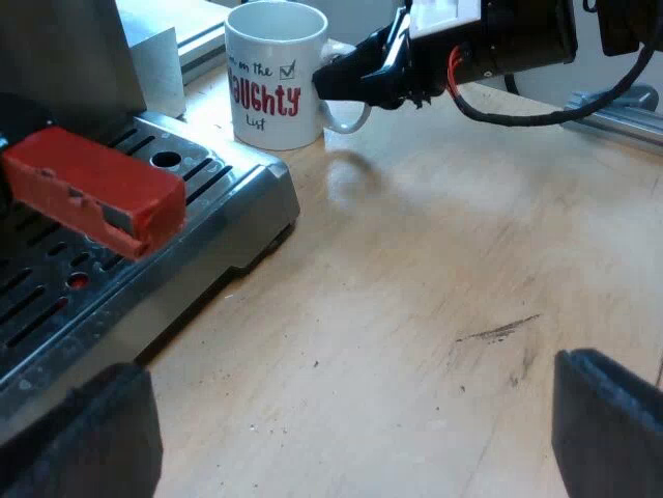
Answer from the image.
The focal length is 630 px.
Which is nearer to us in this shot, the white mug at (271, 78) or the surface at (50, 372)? the surface at (50, 372)
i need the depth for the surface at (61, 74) 386 millimeters
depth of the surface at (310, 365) 367 millimeters
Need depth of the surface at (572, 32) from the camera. 385 millimeters
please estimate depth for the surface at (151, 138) 440 millimeters
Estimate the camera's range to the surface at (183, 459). 319 millimeters
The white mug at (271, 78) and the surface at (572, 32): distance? 218 millimeters
